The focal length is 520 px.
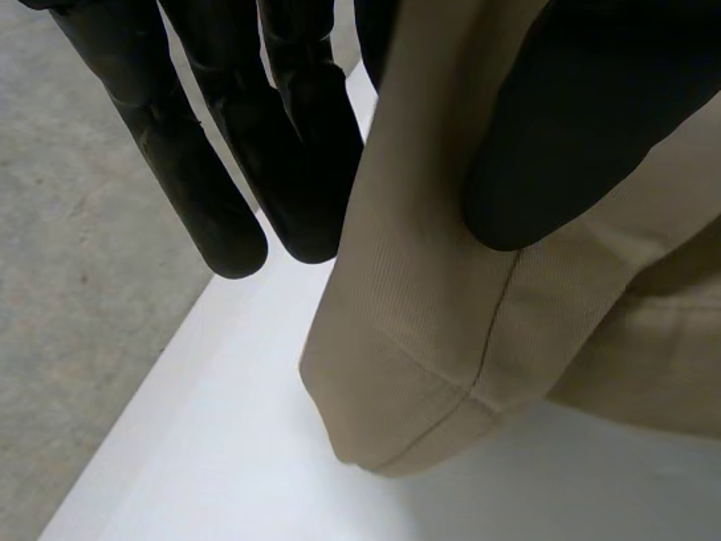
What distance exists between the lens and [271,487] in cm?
21.6

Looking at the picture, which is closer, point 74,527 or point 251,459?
point 251,459

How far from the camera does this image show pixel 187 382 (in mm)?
399

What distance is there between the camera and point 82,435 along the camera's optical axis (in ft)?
1.60

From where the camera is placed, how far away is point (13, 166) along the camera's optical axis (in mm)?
471

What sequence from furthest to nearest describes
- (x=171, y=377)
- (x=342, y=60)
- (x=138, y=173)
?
(x=342, y=60) > (x=138, y=173) > (x=171, y=377)

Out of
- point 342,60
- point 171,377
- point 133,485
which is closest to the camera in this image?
point 133,485

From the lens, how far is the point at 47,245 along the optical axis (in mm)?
482

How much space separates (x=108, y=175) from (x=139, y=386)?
21.0 centimetres

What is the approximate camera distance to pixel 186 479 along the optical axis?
0.929ft

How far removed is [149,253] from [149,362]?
109 millimetres

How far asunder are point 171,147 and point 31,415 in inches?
17.84

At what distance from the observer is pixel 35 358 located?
47.2cm

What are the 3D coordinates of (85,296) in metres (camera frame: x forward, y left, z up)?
(0.496, 0.260, -0.025)

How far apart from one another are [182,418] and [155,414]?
7.4 cm

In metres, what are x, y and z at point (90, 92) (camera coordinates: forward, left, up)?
(0.508, 0.262, 0.174)

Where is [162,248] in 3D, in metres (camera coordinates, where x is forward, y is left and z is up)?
(0.536, 0.202, 0.022)

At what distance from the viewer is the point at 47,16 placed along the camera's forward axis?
1.613 ft

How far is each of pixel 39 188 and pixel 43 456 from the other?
24.3 centimetres

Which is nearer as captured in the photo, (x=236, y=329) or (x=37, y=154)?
(x=236, y=329)

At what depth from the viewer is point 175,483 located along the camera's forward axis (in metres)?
0.29

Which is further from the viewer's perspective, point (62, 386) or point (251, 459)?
point (62, 386)

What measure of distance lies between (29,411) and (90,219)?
0.18 m
